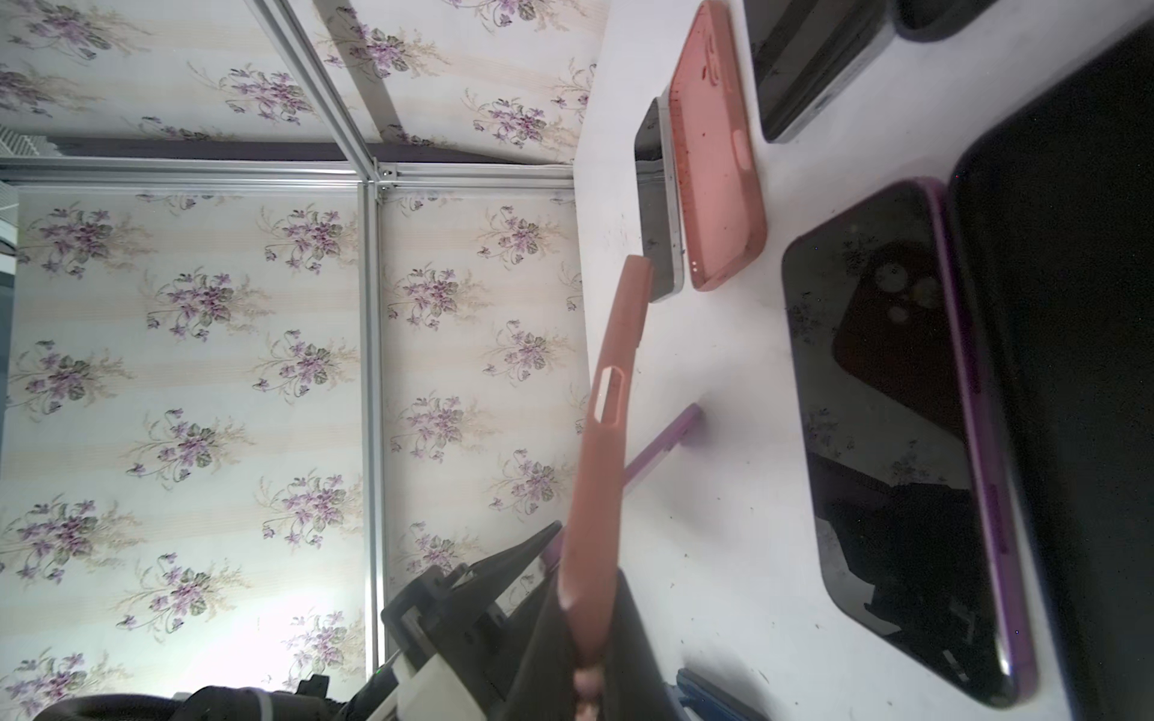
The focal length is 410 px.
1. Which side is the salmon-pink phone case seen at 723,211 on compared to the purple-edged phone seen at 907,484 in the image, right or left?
left
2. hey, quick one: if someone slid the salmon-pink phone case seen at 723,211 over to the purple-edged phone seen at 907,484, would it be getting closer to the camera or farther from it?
closer
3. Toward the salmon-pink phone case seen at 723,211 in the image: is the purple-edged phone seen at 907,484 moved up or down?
up
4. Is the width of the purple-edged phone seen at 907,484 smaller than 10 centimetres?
yes
